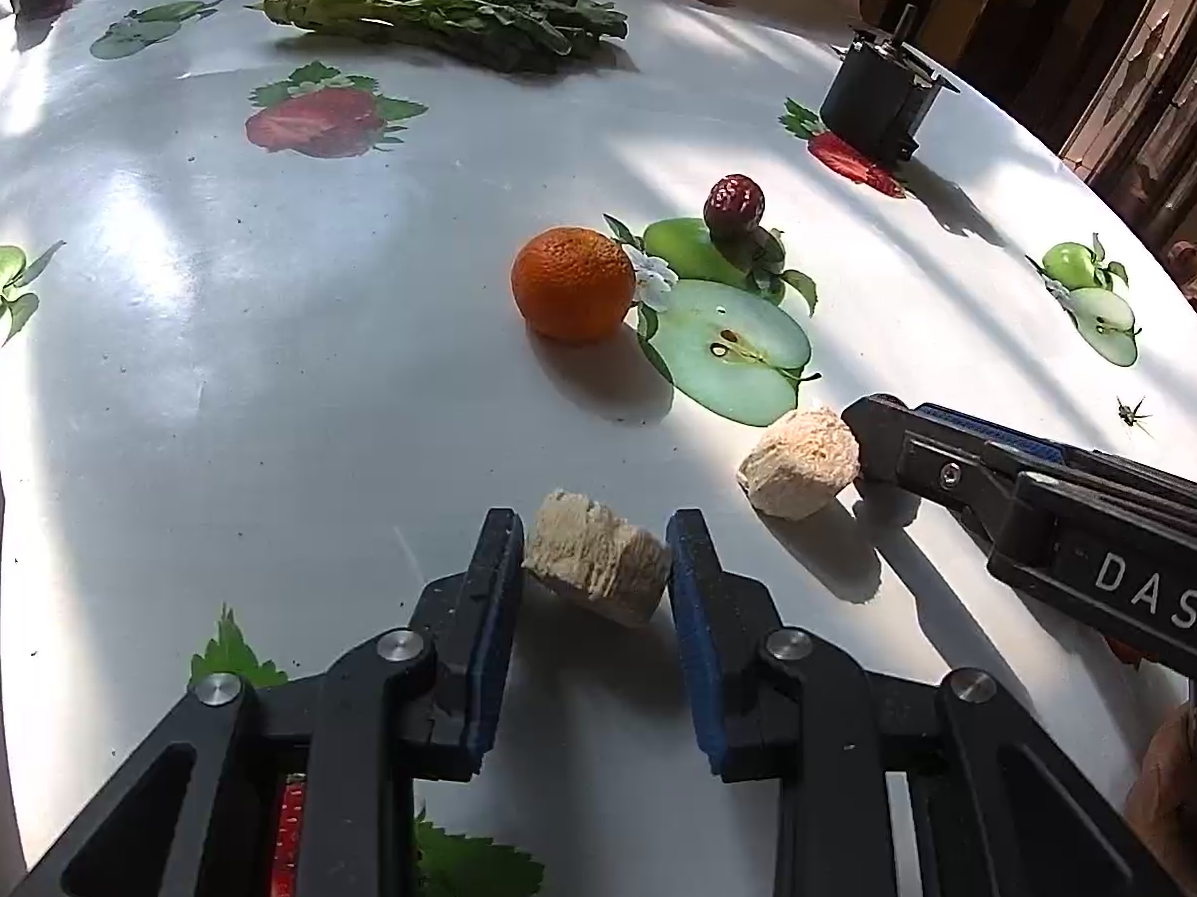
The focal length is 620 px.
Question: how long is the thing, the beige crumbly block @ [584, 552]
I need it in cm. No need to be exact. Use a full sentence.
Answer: The overall length of the beige crumbly block @ [584, 552] works out to 3 cm.

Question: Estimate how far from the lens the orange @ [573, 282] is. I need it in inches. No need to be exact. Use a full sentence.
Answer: The distance between the lens and the orange @ [573, 282] is 6 in.

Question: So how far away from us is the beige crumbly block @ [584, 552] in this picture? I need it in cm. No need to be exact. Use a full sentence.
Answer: The camera is separated from the beige crumbly block @ [584, 552] by 11 cm.

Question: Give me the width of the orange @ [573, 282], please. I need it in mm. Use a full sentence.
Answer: To fit around the orange @ [573, 282], the fingers should spread 32 mm.

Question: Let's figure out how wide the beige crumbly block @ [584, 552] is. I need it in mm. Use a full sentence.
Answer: The width across the beige crumbly block @ [584, 552] works out to 17 mm.

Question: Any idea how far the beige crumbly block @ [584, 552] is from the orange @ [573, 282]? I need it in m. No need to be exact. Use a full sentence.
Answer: The orange @ [573, 282] lies at a distance from the beige crumbly block @ [584, 552] of about 0.07 m.

